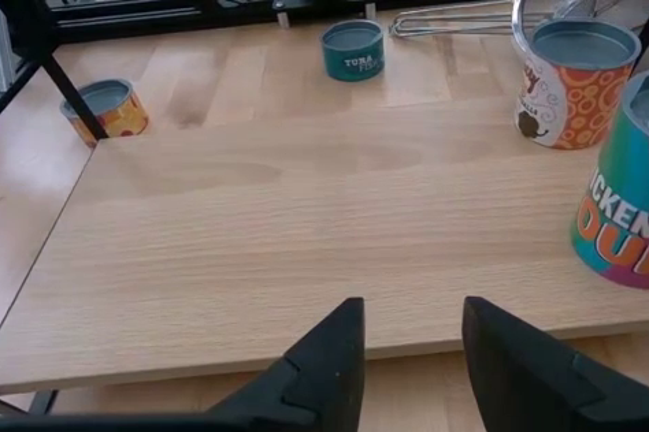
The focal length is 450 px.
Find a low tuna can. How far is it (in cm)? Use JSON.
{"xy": [353, 36], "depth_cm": 45.4}
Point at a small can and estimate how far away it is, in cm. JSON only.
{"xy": [110, 96], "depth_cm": 40.9}
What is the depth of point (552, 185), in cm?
27.7
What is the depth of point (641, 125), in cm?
17.6
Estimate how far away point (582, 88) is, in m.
0.262
